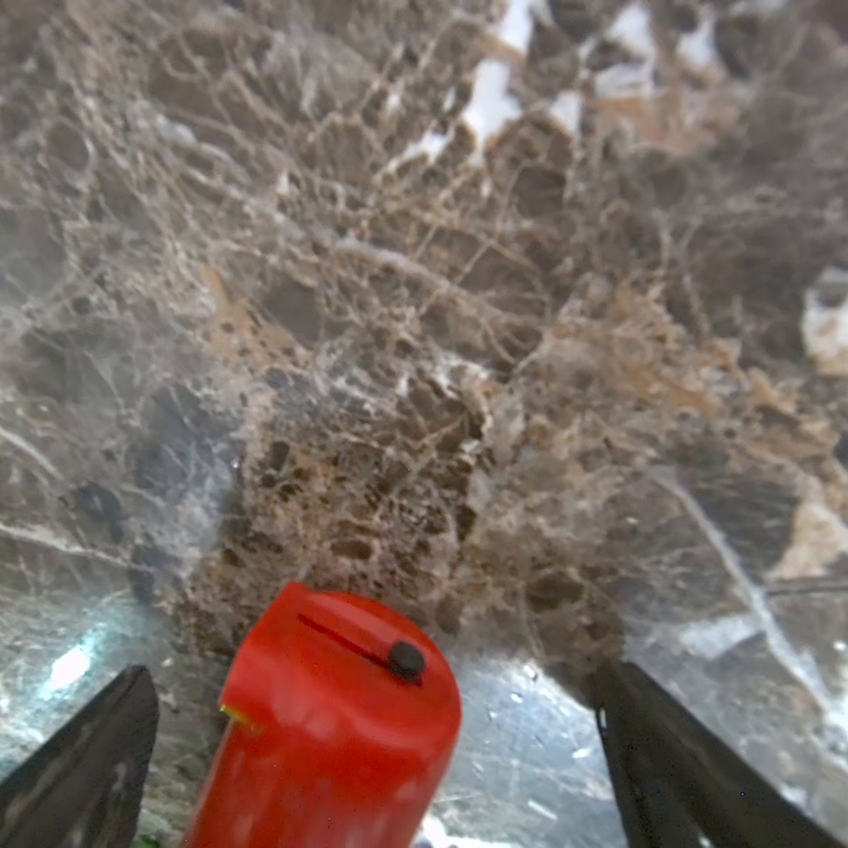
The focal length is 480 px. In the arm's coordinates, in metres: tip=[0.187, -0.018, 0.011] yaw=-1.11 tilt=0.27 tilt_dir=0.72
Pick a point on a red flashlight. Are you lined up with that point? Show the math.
Red flashlight: pixel (334, 734)
Spot straight below the gripper: (375, 691)
Offset right in the image: about -0.004 m
Offset up in the image: about 0.015 m, after correcting for the viewing angle (in raw pixels, the point is below the landing spot)
Image right, in the arm's axes = (cos(yaw), sin(yaw)) = (cos(-1.11), sin(-1.11)) = (0.445, -0.896)
Image up, in the arm's axes = (-sin(yaw), cos(yaw)) = (0.896, 0.445)
Move = offset right * image right + offset up * image up = -0.004 * (0.445, -0.896) + 0.015 * (0.896, 0.445) = (0.012, 0.010) m
New position = tip + move = (0.187, -0.018) + (0.012, 0.010) = (0.199, -0.008) m
Distance to move = sqrt(0.012^2 + 0.010^2) = 0.016 m
Lined up (within 0.02 m)? 0.016 < 0.02, so yes
